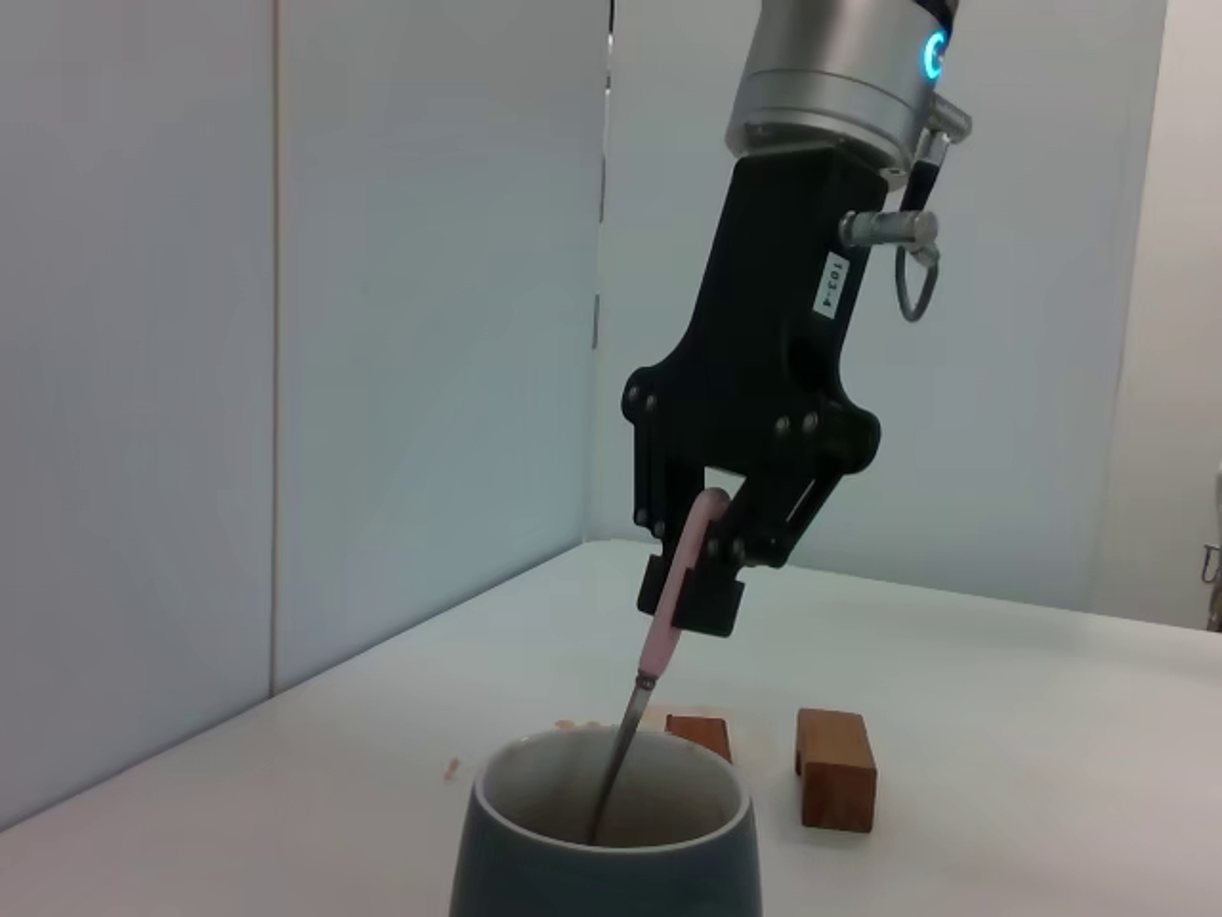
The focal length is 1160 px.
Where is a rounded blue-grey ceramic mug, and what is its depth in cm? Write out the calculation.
Location: (606, 853)
Endpoints: (464, 821), (755, 821)
Size in the image = 755 - 464 = 291 px
True size ≈ 7.9 cm
Distance from the camera = focal length · true size / size in the image = 1160 · 7.9 / 291 = 31.5 cm
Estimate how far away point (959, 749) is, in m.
0.590
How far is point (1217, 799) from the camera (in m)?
0.546
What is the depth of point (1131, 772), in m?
0.571
